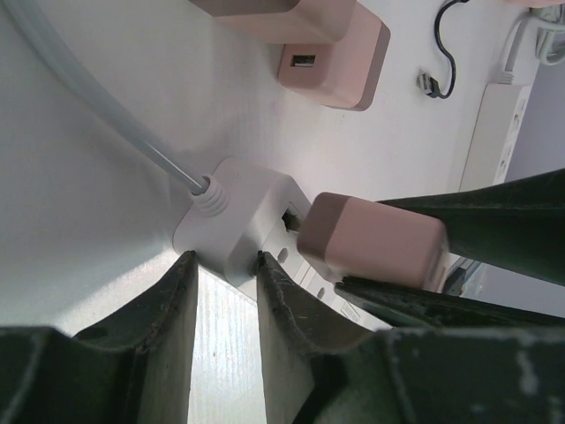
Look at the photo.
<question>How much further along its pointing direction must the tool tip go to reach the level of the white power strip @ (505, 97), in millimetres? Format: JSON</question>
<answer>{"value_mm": 253}</answer>
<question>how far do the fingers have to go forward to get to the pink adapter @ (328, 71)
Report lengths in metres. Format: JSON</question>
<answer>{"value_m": 0.062}</answer>
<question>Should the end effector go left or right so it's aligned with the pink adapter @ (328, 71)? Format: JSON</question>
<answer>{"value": "right"}</answer>
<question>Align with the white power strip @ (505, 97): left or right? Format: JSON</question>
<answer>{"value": "right"}</answer>
